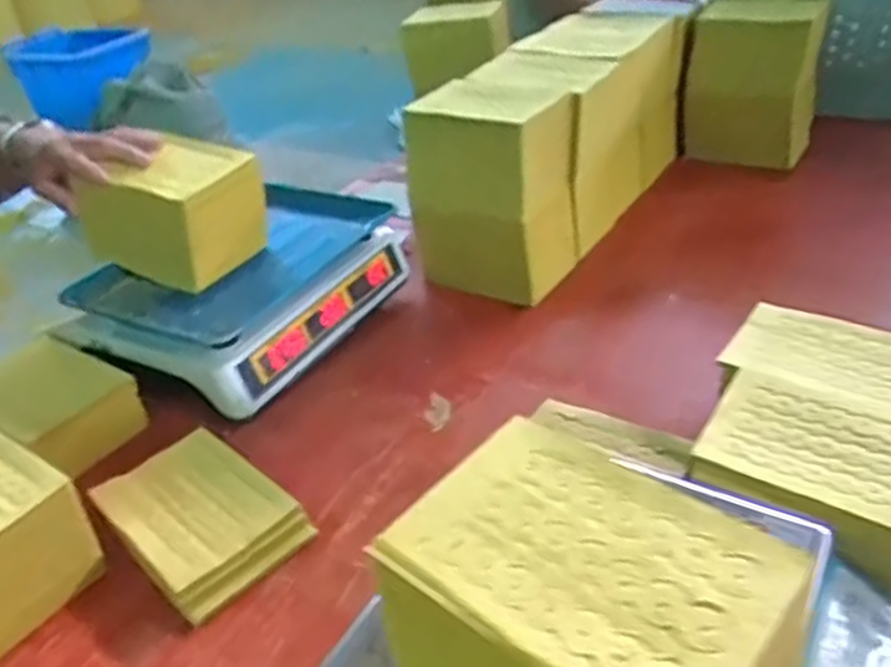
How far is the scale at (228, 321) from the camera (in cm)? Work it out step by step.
Edges: (97, 351), (391, 204)
Real size ≈ 38.5 cm
Size in pixels = √((391 − 97)² + (351 − 204)²) = 329 px
Focal length ≈ 760 px
Depth = focal length × real size / size in pixels = 760 × 38.5 / 329 = 88.9 cm
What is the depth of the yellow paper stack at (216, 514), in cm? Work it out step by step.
Edges: (157, 453), (254, 582)
Real size ≈ 14.0 cm
Size in pixels = √((254 − 157)² + (582 − 453)²) = 161 px
Depth = focal length × real size / size in pixels = 760 × 14.0 / 161 = 66.1 cm
